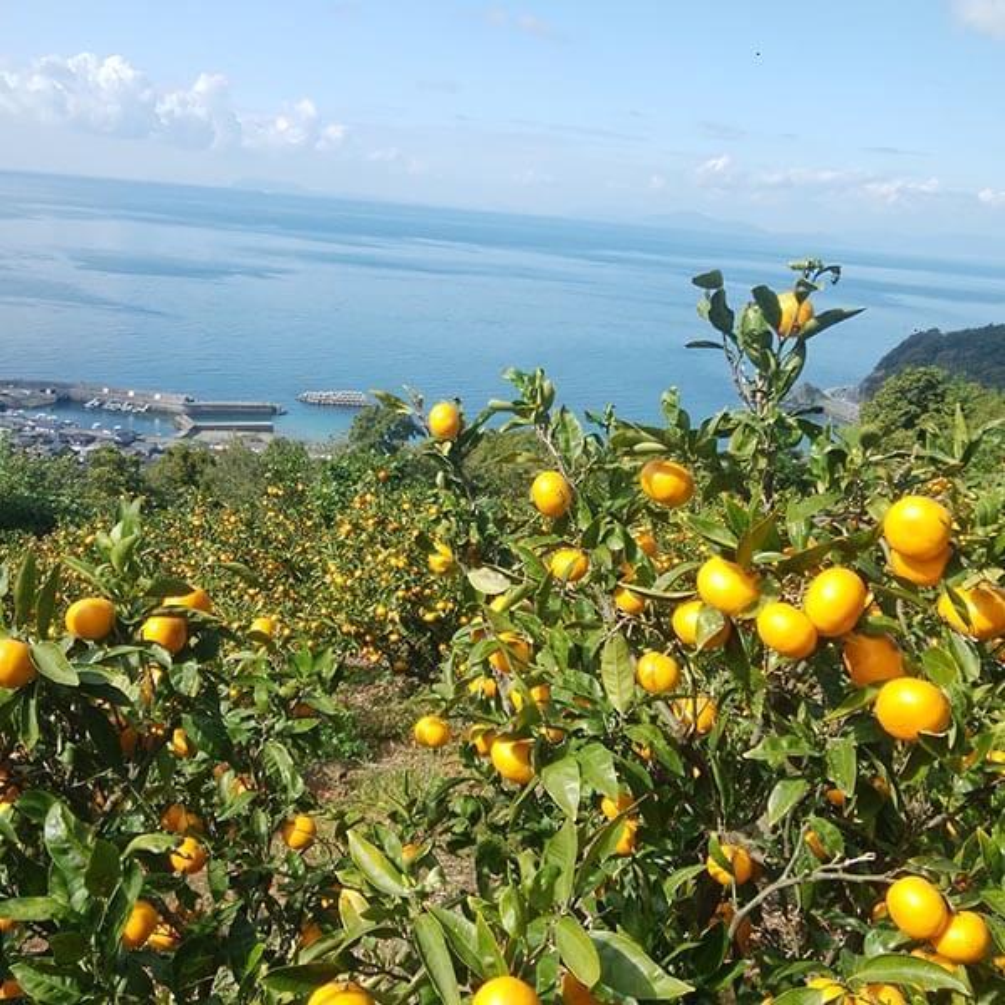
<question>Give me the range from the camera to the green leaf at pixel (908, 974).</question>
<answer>1.23 meters</answer>
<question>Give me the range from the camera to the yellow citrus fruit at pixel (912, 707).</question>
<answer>1.26 meters</answer>
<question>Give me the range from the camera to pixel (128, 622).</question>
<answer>1.51 meters</answer>
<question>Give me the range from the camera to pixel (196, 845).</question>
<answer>1.76 meters</answer>
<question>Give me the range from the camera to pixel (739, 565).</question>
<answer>1.30 meters</answer>
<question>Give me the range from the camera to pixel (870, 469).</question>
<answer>1.69 meters</answer>
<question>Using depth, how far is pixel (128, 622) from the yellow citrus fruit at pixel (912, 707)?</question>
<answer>0.78 meters</answer>
